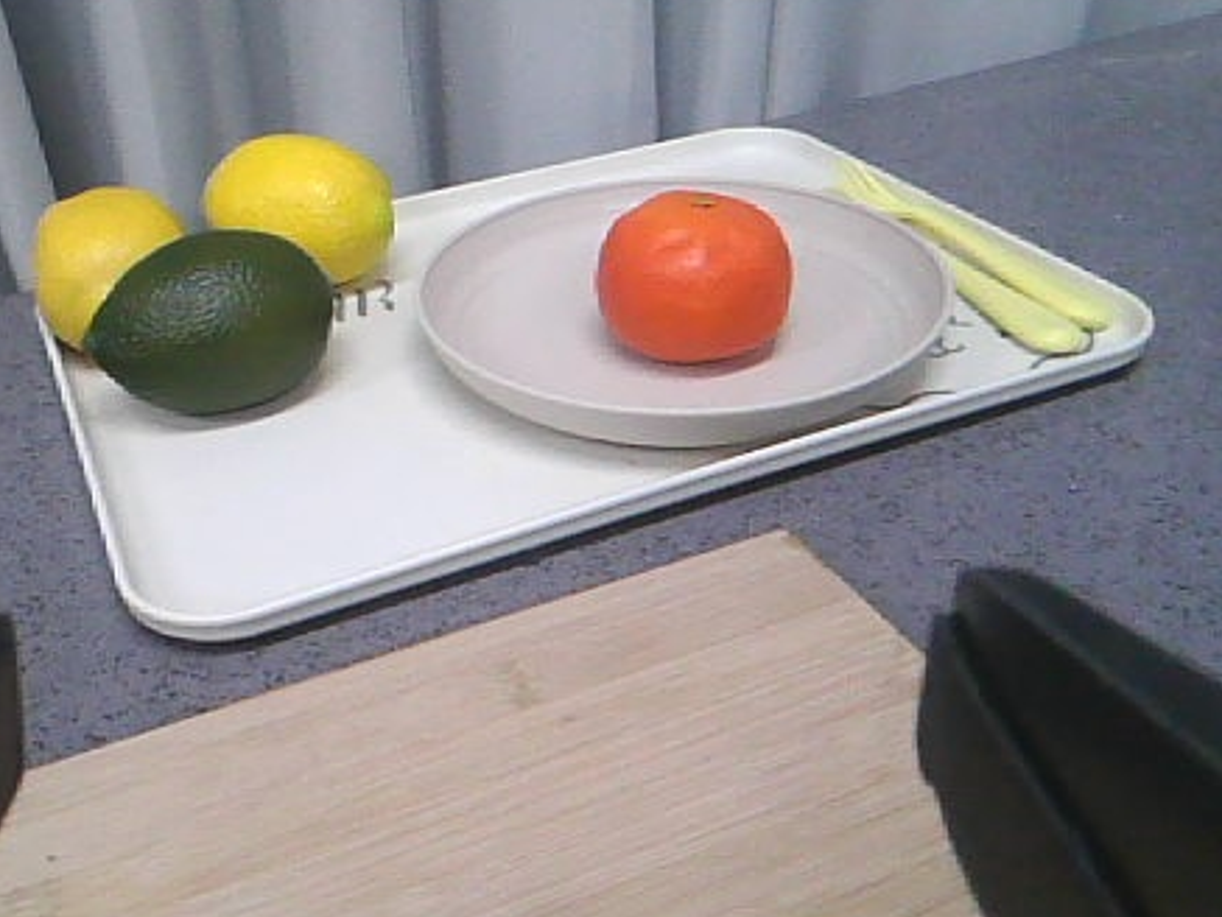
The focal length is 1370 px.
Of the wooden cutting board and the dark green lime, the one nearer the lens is the wooden cutting board.
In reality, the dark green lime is 8.1cm wide.
